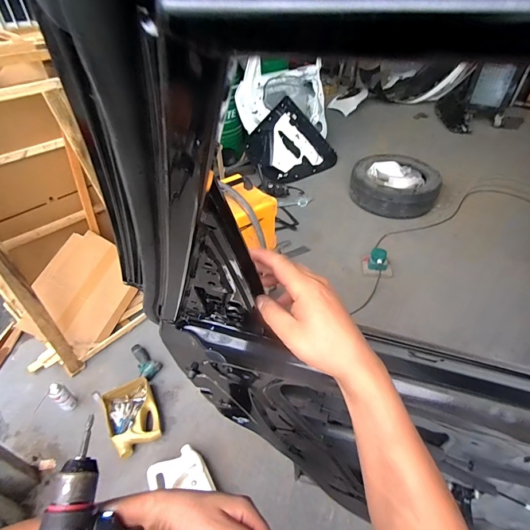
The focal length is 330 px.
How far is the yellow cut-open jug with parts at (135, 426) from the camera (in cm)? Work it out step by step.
Opposite edges: (100, 394), (128, 457)
Real span ≈ 31.0 cm
Span in the image = √((128 - 100)² + (457 - 394)²) = 69 px
Depth = focal length · real span / span in the image = 330 · 31.0 / 69 = 148.3 cm
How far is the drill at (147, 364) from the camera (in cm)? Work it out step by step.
Opposite edges: (131, 348), (158, 373)
Real span ≈ 18.6 cm
Span in the image = √((158 - 131)² + (373 - 348)²) = 37 px
Depth = focal length · real span / span in the image = 330 · 18.6 / 37 = 165.9 cm
